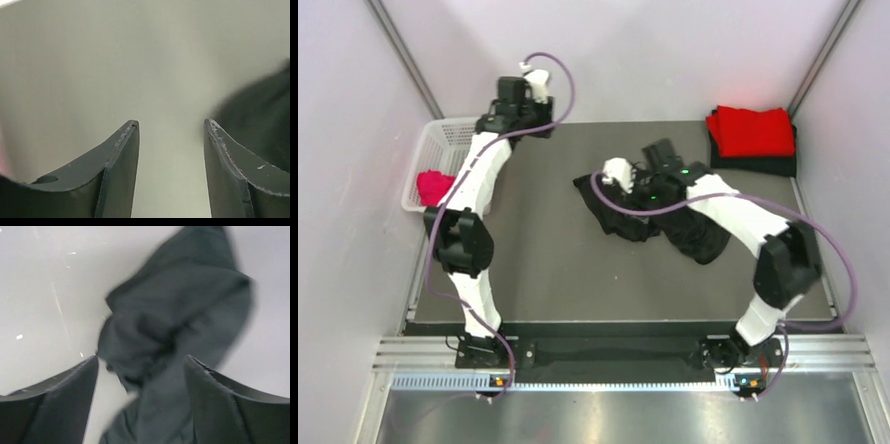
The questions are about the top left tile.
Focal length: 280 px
Under 75 cm from the camera, pixel (192, 57)?
1. Yes 2. No
Answer: 1
how far away is pixel (135, 107) from the camera in this shot
1. 24.5 cm 2. 38.3 cm
Answer: 2
Can you tell how far pixel (272, 51) is from the camera?
1. 68.8 cm 2. 37.2 cm
Answer: 2
